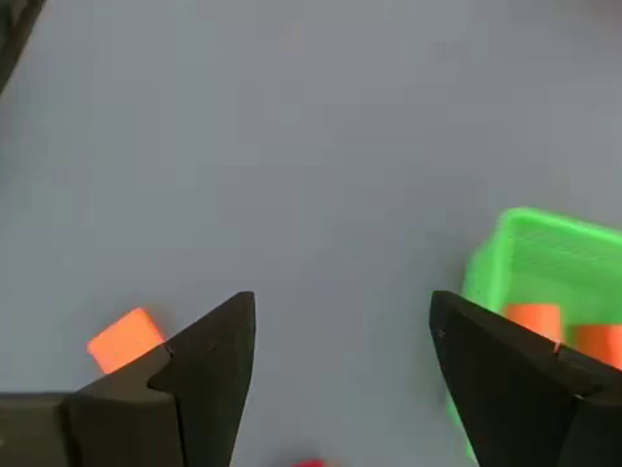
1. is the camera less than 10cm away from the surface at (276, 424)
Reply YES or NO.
NO
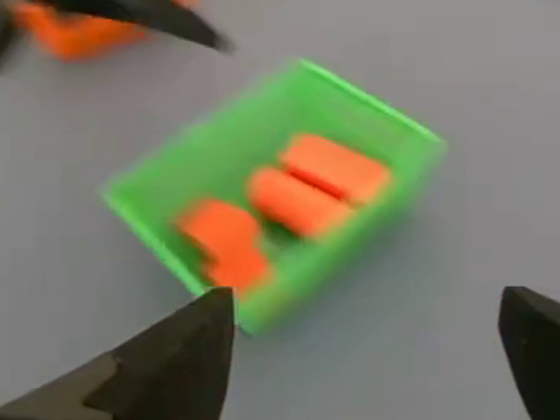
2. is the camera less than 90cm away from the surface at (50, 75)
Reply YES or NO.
YES
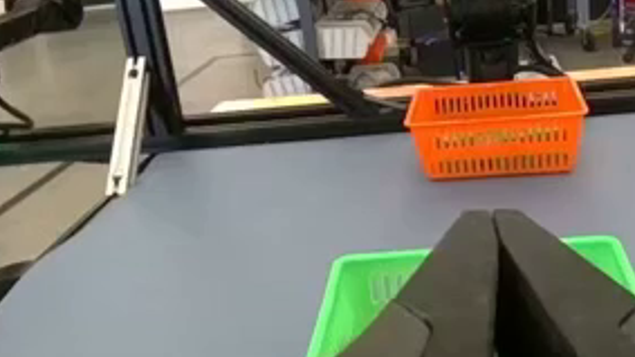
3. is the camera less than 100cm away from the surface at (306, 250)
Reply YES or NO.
YES
